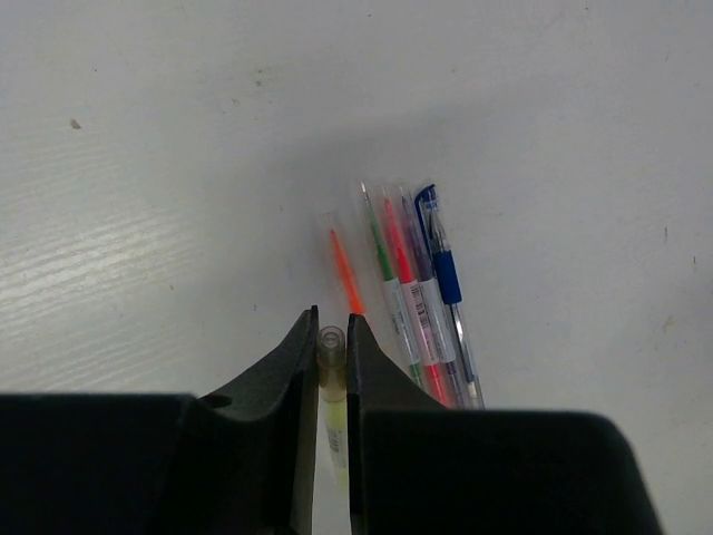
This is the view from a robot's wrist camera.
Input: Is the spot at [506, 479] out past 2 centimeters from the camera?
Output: yes
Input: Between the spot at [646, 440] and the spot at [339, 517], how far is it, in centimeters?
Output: Roughly 22.7 centimeters in a straight line.
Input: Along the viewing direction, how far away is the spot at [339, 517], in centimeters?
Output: Close to 23.8 centimeters.
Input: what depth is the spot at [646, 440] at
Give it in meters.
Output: Its depth is about 0.306 meters.
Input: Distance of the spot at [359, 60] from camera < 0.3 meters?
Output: yes
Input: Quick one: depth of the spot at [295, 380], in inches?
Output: Approximately 3.5 inches.
